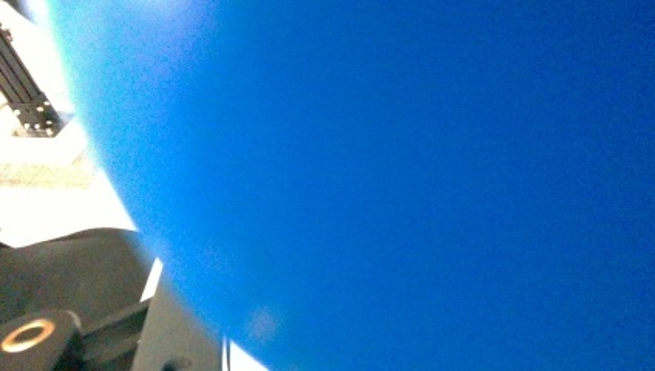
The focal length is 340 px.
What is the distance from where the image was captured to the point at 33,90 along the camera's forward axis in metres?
1.303

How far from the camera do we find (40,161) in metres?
1.260

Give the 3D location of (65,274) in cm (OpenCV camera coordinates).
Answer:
(-23.8, 8.2, 30.4)

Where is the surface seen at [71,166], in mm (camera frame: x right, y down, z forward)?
(-966, -71, 1261)

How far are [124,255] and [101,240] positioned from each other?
3.9 centimetres

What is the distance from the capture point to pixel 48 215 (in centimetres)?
108.3

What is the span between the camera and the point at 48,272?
0.304 meters

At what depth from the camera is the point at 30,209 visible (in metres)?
1.095

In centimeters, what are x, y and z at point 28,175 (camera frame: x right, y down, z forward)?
(-107.8, -3.5, 120.4)

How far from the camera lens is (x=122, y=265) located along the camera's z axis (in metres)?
0.315

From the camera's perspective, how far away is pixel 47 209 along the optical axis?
1.103 meters

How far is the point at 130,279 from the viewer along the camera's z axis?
12.01 inches

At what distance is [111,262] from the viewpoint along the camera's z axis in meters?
0.318

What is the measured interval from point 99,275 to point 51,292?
37 millimetres
